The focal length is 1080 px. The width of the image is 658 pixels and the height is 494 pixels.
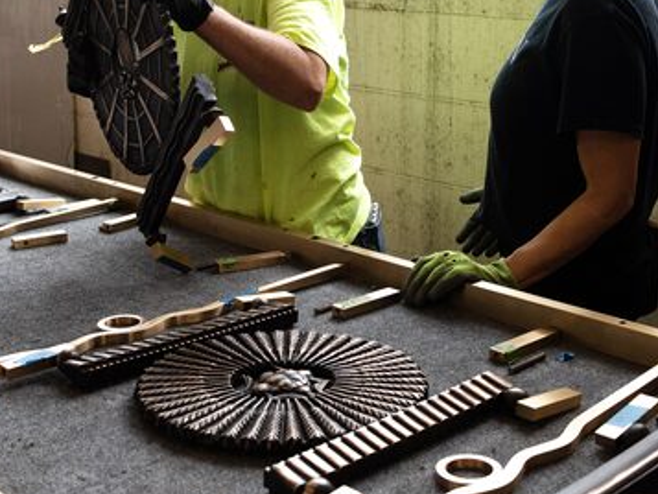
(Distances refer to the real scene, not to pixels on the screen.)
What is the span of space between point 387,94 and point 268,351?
5.54ft

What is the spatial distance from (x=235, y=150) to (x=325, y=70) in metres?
0.31

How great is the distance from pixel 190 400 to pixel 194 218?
0.91 metres

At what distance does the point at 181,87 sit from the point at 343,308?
1.87 feet

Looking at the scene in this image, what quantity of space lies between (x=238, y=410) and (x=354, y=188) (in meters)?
0.88

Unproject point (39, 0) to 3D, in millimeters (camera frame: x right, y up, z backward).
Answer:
(-1129, 967, -4458)

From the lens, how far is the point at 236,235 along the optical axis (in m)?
2.09

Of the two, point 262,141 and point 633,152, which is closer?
point 633,152

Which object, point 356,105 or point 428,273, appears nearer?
point 428,273

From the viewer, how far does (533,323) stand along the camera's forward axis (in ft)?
5.10

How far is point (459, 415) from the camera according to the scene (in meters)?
1.23

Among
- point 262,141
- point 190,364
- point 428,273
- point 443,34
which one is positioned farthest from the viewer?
point 443,34

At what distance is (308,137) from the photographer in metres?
2.01

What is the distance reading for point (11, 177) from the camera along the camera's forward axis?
2.72 meters

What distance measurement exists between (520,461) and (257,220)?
1.08 m

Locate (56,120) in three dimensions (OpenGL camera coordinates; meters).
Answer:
(-1.07, 0.50, -4.47)

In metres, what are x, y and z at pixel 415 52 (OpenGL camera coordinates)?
(0.23, 0.52, -2.90)

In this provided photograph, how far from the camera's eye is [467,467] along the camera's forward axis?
45.2 inches

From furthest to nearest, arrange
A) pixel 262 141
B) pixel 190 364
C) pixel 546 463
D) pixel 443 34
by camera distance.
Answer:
1. pixel 443 34
2. pixel 262 141
3. pixel 190 364
4. pixel 546 463

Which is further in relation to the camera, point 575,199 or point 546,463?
point 575,199

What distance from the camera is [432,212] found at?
2949mm

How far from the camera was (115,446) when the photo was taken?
1246 millimetres

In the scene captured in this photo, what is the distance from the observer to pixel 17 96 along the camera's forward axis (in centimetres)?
467
